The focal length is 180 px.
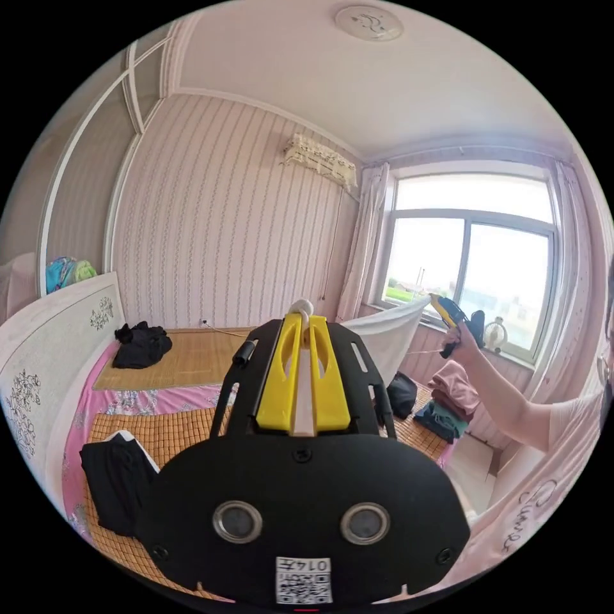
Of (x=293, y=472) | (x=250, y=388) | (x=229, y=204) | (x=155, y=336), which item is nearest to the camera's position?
(x=293, y=472)

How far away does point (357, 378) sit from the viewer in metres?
0.076

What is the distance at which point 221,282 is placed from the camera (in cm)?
167.7

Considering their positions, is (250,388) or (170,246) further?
(170,246)

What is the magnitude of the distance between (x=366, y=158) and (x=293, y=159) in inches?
49.33

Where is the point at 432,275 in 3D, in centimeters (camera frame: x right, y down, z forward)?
(153.2, -46.5, 192.4)

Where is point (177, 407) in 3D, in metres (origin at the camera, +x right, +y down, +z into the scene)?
(-0.671, 0.480, 0.685)

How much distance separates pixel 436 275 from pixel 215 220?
256.0cm

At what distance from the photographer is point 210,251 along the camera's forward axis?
1.528 metres

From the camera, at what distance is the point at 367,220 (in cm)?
216.2

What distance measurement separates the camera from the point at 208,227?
4.758 ft

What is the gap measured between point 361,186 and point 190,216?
7.557 ft

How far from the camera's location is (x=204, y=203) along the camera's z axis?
136.4 centimetres

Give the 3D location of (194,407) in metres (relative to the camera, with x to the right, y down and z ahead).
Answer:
(-0.594, 0.482, 0.732)

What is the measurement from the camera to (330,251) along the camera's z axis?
2.282m

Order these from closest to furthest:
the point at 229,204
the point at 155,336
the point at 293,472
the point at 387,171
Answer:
the point at 293,472 < the point at 155,336 < the point at 229,204 < the point at 387,171

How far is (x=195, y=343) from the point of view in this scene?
1.325m

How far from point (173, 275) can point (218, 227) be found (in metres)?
0.633

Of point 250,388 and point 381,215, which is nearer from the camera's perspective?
point 250,388

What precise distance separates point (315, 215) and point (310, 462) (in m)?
2.343

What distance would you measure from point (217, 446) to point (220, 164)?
7.137 feet

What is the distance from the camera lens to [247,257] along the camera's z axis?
1753 millimetres

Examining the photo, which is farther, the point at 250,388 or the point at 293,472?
the point at 250,388
